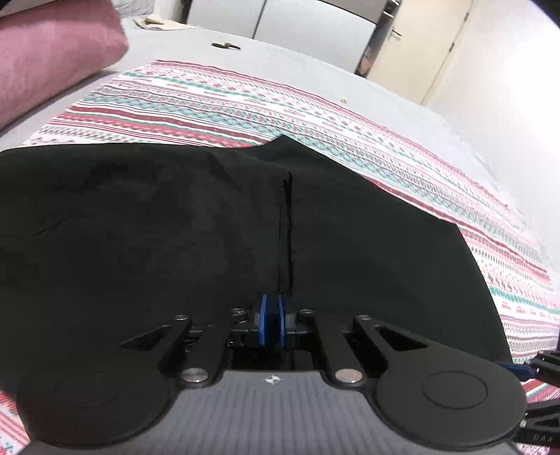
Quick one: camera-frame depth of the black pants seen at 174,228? approx. 16.9 cm
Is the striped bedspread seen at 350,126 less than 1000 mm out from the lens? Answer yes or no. yes
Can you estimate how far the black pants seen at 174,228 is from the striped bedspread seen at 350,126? approx. 43.6 cm
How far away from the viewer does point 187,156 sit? approx. 22.0 cm
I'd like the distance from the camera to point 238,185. approx. 21.7 cm
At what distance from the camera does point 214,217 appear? approx. 18.7 cm
